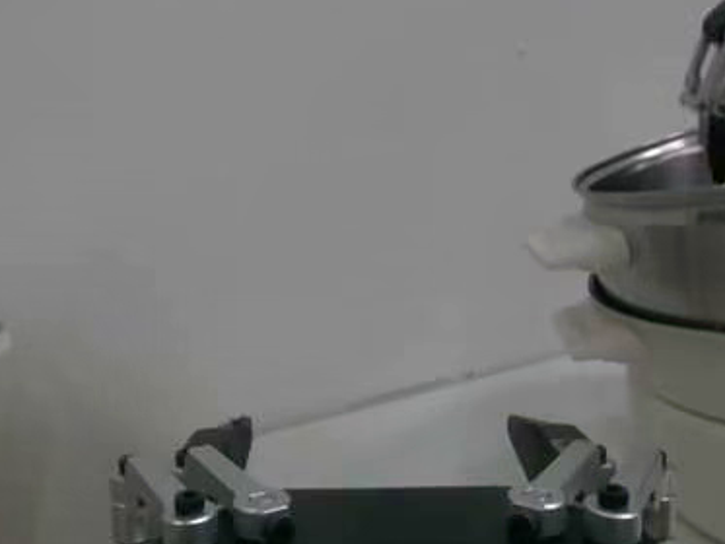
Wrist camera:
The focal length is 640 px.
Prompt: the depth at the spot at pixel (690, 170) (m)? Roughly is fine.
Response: about 0.48 meters

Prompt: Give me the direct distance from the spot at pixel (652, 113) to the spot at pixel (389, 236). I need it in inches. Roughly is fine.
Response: about 12 inches

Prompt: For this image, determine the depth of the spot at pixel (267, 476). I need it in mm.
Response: about 619 millimeters

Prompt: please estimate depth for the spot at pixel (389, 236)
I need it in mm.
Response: about 699 millimeters

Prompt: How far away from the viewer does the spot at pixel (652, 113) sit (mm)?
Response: about 670 millimeters

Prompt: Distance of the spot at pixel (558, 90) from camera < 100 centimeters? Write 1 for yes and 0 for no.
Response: 1

